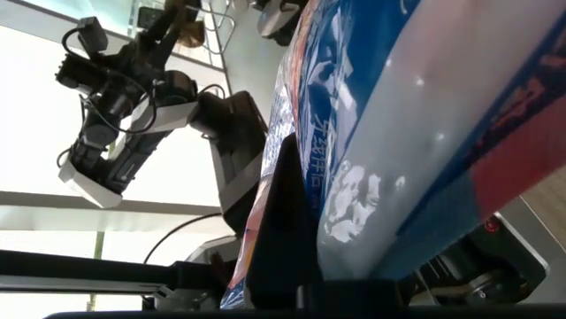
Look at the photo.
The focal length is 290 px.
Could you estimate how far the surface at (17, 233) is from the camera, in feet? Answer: The estimated depth of the surface at (17, 233) from the camera is 4.7 feet.
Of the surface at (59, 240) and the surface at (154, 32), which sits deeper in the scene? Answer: In this photo, of the surface at (59, 240) and the surface at (154, 32), the more distant one is the surface at (59, 240).
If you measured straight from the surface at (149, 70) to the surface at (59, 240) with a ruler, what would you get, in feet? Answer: The straight-line distance between the surface at (149, 70) and the surface at (59, 240) is 4.9 feet.
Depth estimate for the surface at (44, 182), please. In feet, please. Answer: From where the picture was taken, the surface at (44, 182) is about 4.7 feet away.
